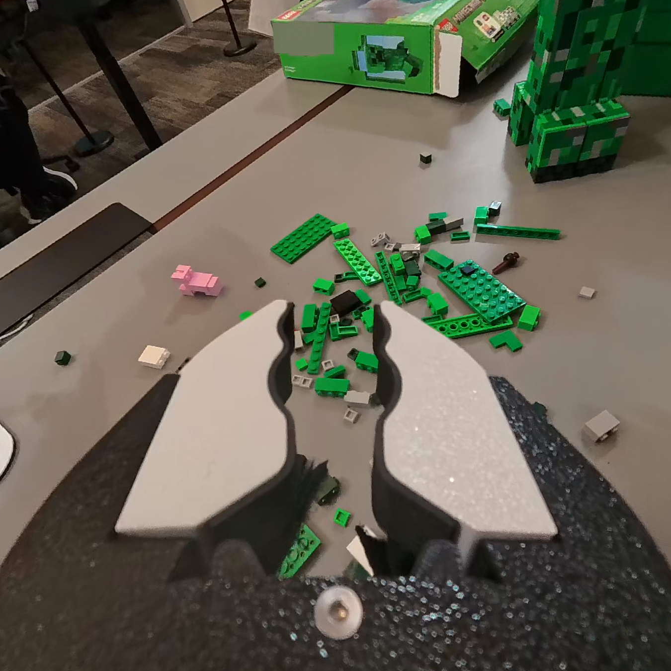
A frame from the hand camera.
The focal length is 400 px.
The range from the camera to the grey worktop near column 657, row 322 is 269 mm.
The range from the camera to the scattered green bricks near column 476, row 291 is 306 mm.
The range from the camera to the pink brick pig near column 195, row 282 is 366 mm.
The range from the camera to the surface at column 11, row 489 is 295 mm.
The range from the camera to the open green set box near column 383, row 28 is 481 mm.
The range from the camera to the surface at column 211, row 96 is 2479 mm.
